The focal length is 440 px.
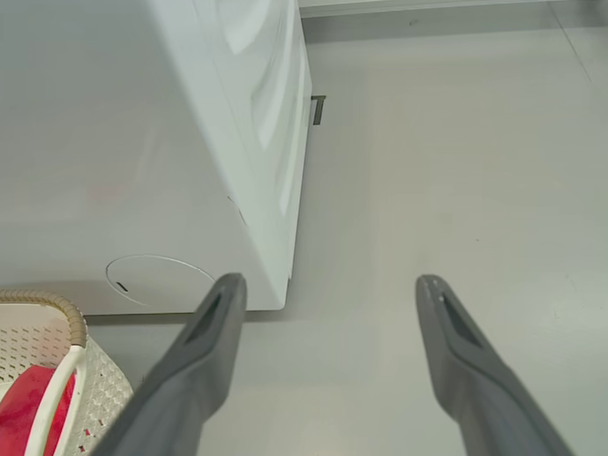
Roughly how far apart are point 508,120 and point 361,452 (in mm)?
506

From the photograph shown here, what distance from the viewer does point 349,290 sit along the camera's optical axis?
1.597 feet

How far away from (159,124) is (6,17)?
89 millimetres

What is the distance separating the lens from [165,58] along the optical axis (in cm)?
23.5

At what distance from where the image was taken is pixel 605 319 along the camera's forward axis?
421 millimetres

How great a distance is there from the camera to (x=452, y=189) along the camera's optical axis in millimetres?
563

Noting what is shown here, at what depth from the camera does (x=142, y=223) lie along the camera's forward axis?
0.344 meters

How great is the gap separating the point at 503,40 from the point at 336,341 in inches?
25.22

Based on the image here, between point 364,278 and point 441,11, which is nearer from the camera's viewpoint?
point 364,278

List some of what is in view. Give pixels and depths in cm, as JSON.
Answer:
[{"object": "washing machine", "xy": [120, 150], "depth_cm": 28.4}, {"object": "round hatch", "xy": [160, 279], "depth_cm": 40.9}, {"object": "white handle", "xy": [44, 424], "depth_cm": 27.4}]

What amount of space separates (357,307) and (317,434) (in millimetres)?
139

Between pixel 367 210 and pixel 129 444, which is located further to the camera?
pixel 367 210

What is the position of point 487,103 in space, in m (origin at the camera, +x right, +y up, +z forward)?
(0.280, 0.190, 0.664)

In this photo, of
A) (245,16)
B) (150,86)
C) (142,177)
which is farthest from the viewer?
(245,16)

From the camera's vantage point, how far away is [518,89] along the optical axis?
0.675 m

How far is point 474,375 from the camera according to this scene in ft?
0.249

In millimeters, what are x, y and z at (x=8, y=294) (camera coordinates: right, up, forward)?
(-248, -56, 361)

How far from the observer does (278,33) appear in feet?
1.575
